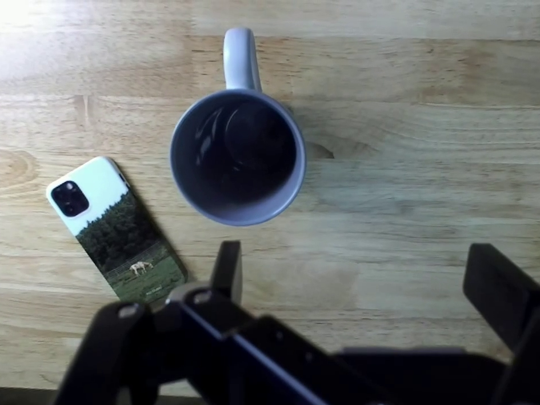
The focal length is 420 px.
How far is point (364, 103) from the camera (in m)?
0.363
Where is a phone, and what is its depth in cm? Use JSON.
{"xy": [119, 233], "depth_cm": 40.3}
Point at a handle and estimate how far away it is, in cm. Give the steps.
Position in the image: (240, 60)
Opposite edges: (235, 28), (243, 88)
Size in the image = √((243 − 235)² + (88 − 28)²) = 61 px
Real size ≈ 3.8 cm
Distance from the camera = focal length × real size ÷ size in the image = 420 × 3.8 ÷ 61 = 26.2 cm
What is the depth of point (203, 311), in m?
0.109
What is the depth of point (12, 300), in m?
0.443
